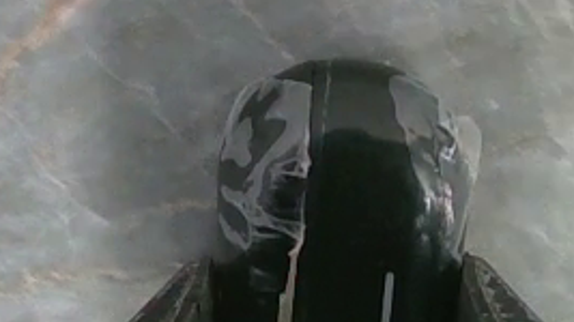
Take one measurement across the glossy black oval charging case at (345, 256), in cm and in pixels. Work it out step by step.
Physical size ≈ 3.8 cm
Opposite edges: (217, 239), (457, 272)
Apparent size = √((457 - 217)² + (272 - 239)²) = 242 px
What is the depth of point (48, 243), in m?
0.150
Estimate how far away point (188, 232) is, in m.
0.151
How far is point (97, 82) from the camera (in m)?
0.141
